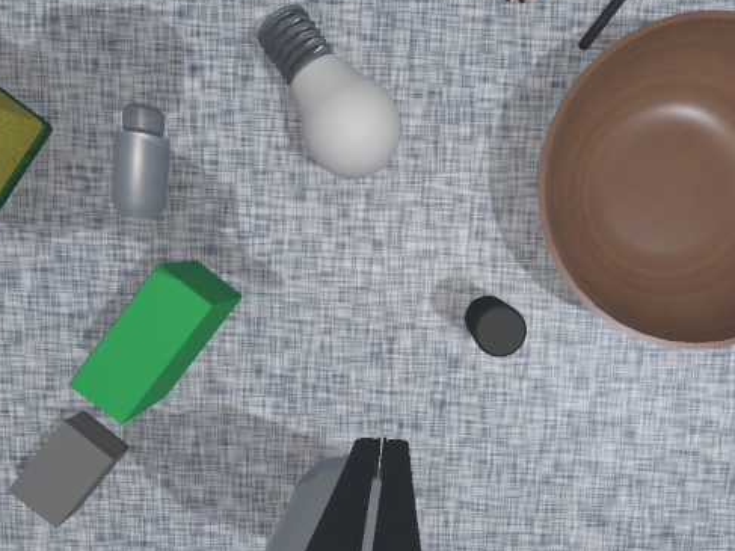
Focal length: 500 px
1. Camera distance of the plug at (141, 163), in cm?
~24.2 centimeters
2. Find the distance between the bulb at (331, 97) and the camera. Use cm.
~21.1 centimeters
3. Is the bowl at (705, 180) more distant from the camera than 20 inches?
no
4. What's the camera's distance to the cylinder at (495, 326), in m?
~0.214 meters
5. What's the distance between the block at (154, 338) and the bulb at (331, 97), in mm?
~129 millimeters
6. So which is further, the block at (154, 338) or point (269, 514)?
point (269, 514)
